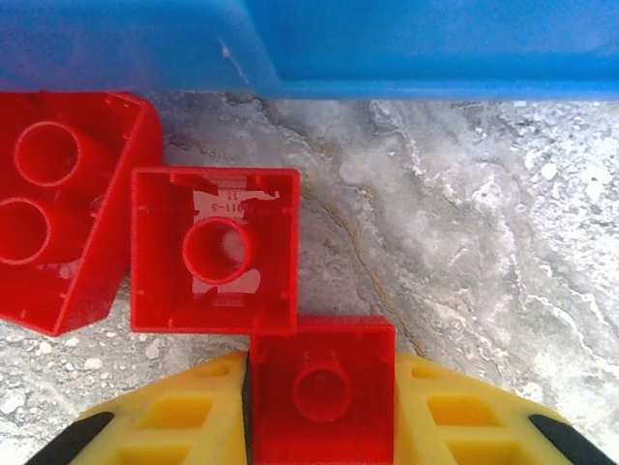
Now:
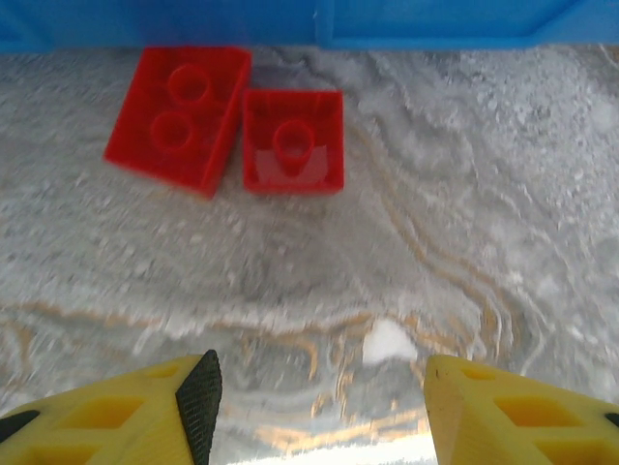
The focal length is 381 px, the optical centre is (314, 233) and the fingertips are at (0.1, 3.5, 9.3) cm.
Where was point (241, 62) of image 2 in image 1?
[132, 117]
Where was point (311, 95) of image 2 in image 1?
[245, 174]
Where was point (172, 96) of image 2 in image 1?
[21, 172]
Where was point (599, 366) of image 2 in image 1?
out of view
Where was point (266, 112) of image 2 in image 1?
[171, 200]
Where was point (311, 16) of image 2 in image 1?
[222, 54]
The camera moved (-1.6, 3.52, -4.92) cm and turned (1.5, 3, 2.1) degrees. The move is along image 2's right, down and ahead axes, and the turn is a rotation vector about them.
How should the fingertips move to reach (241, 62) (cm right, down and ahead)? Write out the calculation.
In image 1: (132, 117)
Lens distortion: small
Without the rotation = (132, 117) rotated by (-1.5, -3, -2.1) degrees = (104, 132)
Parallax in x = 104 - 241 = -137 px
Pixels from centre = 104 - 314 = -210 px
Depth = (focal length * move right - pixels from centre * move ahead) / parallax = (381 * (-1.6) - (-210) * (-4.92)) / (-137) = (-609.6 - 1033.2) / (-137) = -1642.8 / (-137) = 12.0 cm
Right of the camera = (x - centre x) * depth / focal length = (241 - 314) * 12.0 / 381 = -2.3 cm
Down from the camera = (y - centre y) * depth / focal length = (62 - 233) * 12.0 / 381 = -5.4 cm
From the fingertips = (right, down, depth) - fingertips = (-2.3, -5.4, 12.0) - (0.1, 3.5, 9.3) = (-2.4, -8.9, 2.7) cm
Between the fingers? no
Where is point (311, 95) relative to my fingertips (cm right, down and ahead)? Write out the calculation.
In image 1: (245, 174)
Lens distortion: small
Without the rotation = (245, 174) rotated by (-1.5, -3, -2.1) degrees = (223, 187)
Parallax in y = 187 - 95 = 92 px
Pixels from centre = 187 - 233 = -46 px
Depth = (focal length * move down - pixels from centre * move ahead) / parallax = (381 * 3.52 - (-46) * (-4.92)) / 92 = (1341.12 - 226.32) / 92 = 1114.8 / 92 = 12.1 cm
Right of the camera = (x - centre x) * depth / focal length = (311 - 314) * 12.1 / 381 = -0.1 cm
Down from the camera = (y - centre y) * depth / focal length = (95 - 233) * 12.1 / 381 = -4.4 cm
From the fingertips = (right, down, depth) - fingertips = (-0.1, -4.4, 12.1) - (0.1, 3.5, 9.3) = (-0.2, -7.9, 2.8) cm
Between the fingers? no
